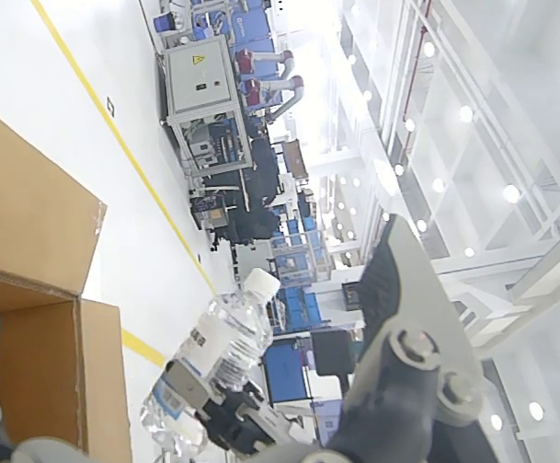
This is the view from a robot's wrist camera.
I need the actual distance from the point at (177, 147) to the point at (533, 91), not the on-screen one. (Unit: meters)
4.484 meters
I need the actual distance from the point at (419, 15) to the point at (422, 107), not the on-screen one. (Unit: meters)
1.596 meters
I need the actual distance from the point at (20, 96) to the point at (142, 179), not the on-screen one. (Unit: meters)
1.697 meters
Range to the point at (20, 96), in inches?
70.0 inches
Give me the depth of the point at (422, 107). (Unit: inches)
315.3 inches
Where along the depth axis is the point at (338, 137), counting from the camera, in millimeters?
7731 millimeters
